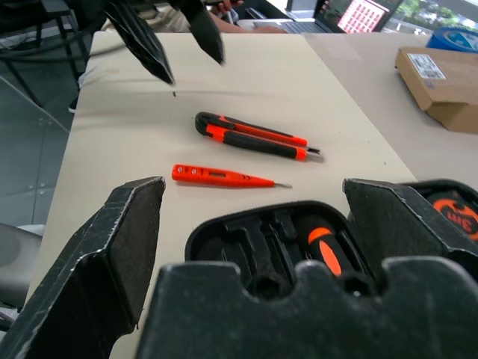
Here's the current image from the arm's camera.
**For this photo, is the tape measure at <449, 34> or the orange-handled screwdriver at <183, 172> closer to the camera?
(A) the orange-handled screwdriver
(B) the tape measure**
A

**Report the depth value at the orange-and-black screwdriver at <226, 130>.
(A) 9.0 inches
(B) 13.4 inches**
B

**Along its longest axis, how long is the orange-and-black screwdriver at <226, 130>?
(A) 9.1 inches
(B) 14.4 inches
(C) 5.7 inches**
C

